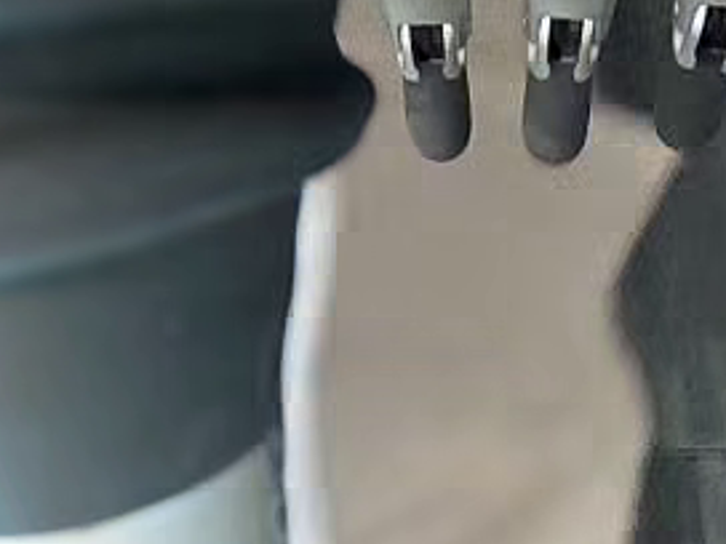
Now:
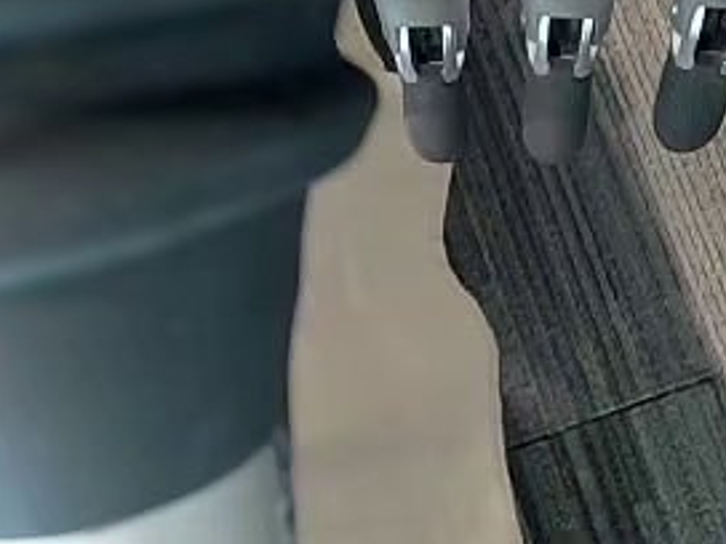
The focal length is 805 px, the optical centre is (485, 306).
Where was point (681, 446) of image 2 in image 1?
[721, 402]
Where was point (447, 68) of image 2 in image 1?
on the gripper
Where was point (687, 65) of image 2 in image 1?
on the gripper
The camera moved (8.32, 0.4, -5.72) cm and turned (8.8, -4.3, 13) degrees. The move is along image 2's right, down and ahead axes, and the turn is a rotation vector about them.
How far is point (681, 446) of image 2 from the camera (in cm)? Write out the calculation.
Match in image 1: (721, 402)
Lens distortion: small
With the camera's turn undone = (721, 402) rotated by (-8.8, 4.3, -13) degrees = (826, 468)
Shift in x = 826 − 681 = 145 px
Pixels from centre = 826 − 485 = 341 px
Depth = (focal length × move right − pixels from centre × move ahead) / shift = (805 × 8.32 − 341 × (-5.72)) / 145 = (6697.6 − (-1950.52)) / 145 = 8648.12 / 145 = 59.6 cm
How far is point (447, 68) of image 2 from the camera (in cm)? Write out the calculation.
Match in image 1: it moves with the camera, so can't triangulate
Depth ≈ 14.6 cm
